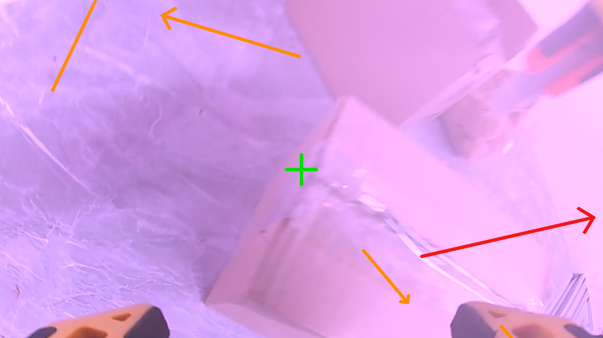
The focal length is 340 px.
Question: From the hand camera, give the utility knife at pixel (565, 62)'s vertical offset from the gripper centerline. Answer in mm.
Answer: up by 72 mm

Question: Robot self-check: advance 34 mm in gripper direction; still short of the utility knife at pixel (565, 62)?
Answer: yes

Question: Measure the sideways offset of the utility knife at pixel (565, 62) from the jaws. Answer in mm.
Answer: right by 113 mm

